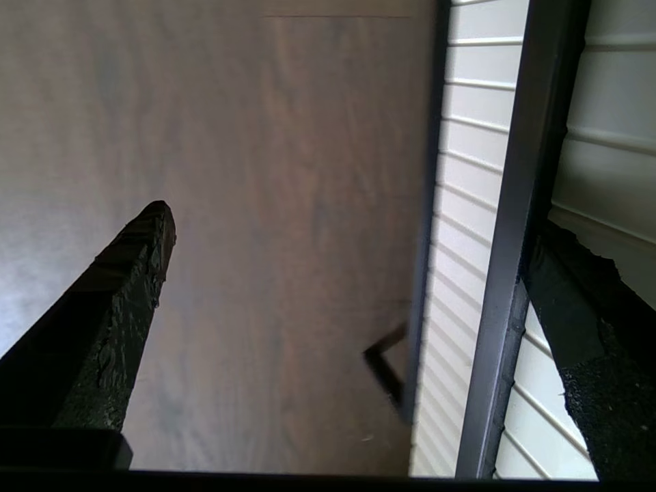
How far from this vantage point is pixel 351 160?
395 millimetres

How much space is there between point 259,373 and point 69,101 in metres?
0.305

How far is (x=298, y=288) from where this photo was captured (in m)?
0.432

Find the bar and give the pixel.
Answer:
(520,205)

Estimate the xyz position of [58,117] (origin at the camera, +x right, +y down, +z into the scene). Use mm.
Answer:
(-198, -95, 310)

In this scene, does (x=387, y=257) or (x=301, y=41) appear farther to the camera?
(x=387, y=257)

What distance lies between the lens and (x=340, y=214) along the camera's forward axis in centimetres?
41.4

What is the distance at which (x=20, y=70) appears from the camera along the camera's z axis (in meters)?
0.292

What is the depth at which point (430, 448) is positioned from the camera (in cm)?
35.0

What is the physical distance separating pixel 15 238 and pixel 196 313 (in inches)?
6.33

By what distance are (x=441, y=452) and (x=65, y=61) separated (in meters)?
0.392

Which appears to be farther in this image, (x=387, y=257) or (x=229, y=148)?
(x=387, y=257)

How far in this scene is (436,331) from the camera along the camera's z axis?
327 mm

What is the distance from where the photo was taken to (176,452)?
0.465 metres

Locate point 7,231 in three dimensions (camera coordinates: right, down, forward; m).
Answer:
(-0.253, -0.011, 0.329)

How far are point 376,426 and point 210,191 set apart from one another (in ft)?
1.163

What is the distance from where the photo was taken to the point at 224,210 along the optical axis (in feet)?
1.238
